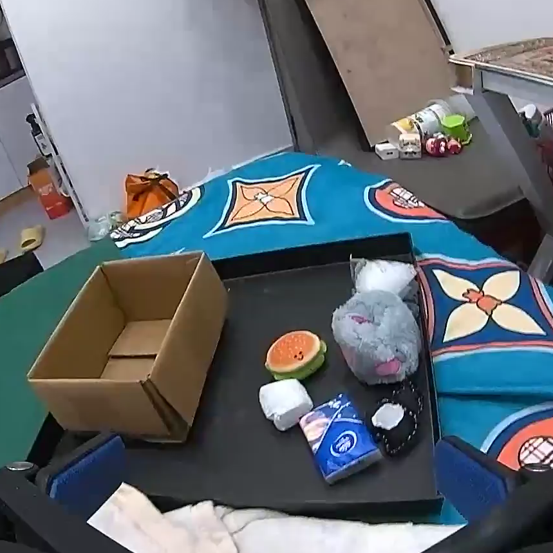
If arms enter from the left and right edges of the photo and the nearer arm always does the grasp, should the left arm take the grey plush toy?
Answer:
no
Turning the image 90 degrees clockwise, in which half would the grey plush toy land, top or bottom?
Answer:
bottom
